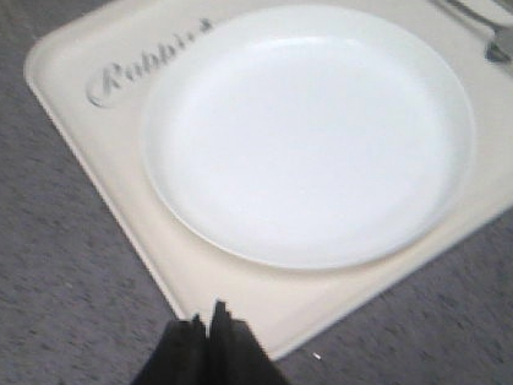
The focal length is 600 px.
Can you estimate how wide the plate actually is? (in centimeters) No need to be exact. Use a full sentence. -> The real-world width of the plate is close to 19 cm.
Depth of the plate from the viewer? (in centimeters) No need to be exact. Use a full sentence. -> The plate is at a depth of 36 cm.
